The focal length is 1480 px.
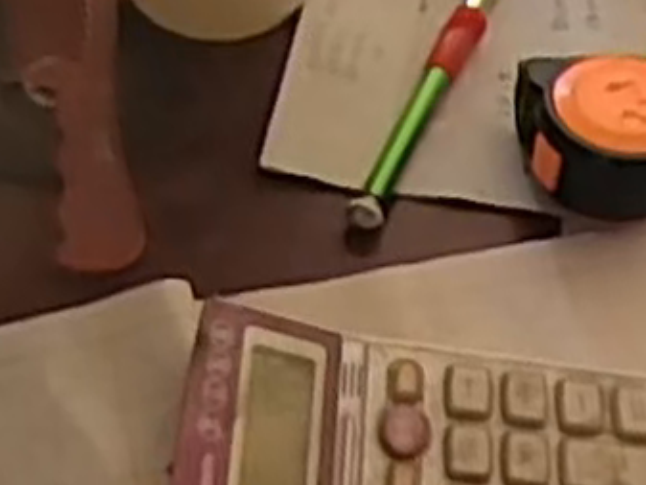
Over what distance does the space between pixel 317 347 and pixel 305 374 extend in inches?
0.45

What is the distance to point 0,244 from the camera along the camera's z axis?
57.3 centimetres

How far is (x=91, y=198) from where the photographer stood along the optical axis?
22.99 inches

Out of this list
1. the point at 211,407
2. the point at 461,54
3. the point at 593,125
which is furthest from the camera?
the point at 461,54

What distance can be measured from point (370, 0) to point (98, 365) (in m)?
0.223

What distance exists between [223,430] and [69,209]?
0.141 metres

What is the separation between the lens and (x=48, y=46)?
0.626 meters

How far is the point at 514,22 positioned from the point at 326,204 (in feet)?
0.418

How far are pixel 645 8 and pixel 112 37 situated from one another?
23.9 centimetres

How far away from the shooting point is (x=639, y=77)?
582 millimetres

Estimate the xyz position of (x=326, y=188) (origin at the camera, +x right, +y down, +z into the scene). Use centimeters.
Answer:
(0.2, -2.2, 59.4)

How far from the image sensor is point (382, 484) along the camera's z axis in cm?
48.8

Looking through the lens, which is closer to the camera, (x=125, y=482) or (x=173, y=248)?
(x=125, y=482)

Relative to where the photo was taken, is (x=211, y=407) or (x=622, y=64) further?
(x=622, y=64)

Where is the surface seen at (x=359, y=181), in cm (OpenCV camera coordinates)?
(1.5, -2.5, 59.3)

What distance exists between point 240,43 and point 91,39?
2.52 inches

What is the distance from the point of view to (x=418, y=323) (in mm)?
560

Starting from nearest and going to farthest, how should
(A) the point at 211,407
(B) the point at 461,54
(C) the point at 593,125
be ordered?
(A) the point at 211,407
(C) the point at 593,125
(B) the point at 461,54

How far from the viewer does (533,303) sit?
22.07 inches

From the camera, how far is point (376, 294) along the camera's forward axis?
565 millimetres

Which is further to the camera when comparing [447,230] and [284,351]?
[447,230]

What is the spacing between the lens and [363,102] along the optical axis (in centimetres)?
61.7

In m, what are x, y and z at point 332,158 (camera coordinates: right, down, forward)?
(0.004, -0.034, 0.596)
